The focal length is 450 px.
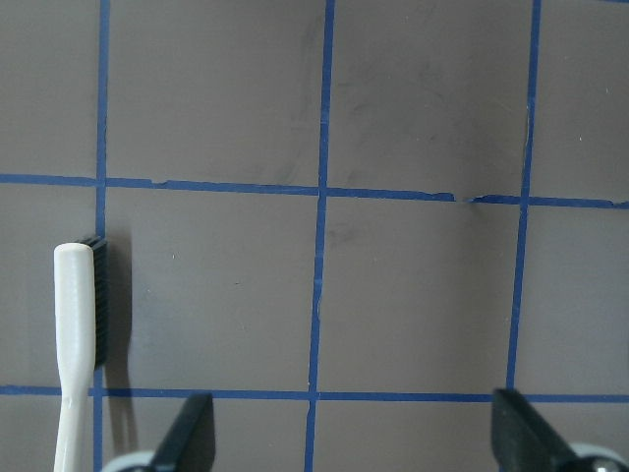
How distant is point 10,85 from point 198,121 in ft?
0.66

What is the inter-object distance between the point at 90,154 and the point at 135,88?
8.7 cm

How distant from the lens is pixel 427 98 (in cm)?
51.7

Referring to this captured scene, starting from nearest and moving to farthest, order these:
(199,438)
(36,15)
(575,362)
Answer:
(199,438), (36,15), (575,362)

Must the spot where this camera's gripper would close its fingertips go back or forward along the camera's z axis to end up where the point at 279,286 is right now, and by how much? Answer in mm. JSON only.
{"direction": "forward", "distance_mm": 363}

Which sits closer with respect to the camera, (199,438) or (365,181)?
(199,438)

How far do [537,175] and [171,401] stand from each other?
19.71 inches

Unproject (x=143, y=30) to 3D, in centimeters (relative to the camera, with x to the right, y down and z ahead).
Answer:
(-19.0, -21.8, 48.9)

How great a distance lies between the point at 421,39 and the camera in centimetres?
51.1

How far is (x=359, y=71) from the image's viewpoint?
50.9 centimetres

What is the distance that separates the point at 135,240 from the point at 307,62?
0.28 meters

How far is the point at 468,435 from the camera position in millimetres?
552

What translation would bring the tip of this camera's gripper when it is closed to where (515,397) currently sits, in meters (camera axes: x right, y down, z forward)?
(0.048, -0.010, -0.023)

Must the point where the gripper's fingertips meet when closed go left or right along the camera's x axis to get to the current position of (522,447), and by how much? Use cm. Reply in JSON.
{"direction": "right", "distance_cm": 4.4}

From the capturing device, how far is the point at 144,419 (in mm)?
525

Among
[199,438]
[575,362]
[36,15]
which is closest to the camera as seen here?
[199,438]

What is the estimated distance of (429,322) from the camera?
0.54 m

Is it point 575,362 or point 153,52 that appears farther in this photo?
point 575,362

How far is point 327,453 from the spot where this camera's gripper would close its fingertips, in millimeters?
433

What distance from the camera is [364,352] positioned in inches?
21.08

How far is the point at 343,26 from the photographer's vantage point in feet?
1.65

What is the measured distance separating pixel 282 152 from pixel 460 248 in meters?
0.23

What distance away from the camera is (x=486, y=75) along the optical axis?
51.9 centimetres

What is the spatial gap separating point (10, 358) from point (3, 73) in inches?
12.37

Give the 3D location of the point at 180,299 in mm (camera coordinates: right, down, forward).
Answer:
(-159, 76, 517)

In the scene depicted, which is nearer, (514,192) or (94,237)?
(94,237)

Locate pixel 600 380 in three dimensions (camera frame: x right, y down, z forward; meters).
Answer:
(0.345, 0.182, 0.557)
